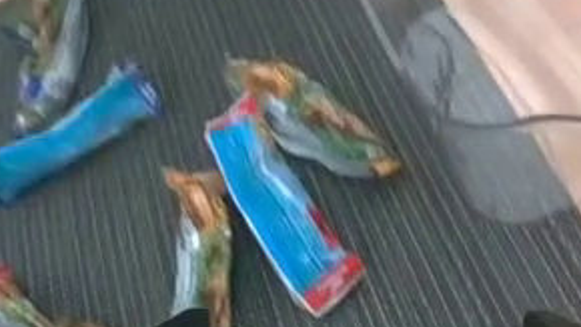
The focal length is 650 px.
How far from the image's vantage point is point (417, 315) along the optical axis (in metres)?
0.310

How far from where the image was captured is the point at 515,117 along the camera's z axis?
34.6 cm

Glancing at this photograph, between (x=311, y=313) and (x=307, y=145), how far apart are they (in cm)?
9.4

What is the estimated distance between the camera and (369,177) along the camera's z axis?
14.02 inches

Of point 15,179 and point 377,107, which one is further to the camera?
point 15,179

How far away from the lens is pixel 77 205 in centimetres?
42.1

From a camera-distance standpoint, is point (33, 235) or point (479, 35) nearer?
point (479, 35)

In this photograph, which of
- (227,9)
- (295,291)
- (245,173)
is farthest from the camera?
(227,9)

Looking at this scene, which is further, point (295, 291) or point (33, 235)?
point (33, 235)

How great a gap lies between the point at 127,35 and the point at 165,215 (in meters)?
0.162

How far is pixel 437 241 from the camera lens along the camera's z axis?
1.069 feet

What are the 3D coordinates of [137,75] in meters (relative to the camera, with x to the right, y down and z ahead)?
(-0.099, -0.056, 0.430)

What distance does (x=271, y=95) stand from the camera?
38.1 centimetres

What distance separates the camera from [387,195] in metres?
0.349

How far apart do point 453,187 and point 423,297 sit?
0.202ft

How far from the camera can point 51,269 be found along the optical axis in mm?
402

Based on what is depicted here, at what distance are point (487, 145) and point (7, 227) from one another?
310 millimetres

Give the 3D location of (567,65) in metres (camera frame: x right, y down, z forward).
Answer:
(0.149, -0.052, 0.351)

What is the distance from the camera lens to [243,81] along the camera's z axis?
39.4cm

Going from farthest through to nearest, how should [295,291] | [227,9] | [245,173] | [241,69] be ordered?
[227,9] → [241,69] → [245,173] → [295,291]

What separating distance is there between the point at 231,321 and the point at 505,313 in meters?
0.140

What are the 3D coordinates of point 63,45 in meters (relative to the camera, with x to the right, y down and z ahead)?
(-0.162, -0.083, 0.477)

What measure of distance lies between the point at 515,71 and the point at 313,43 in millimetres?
127
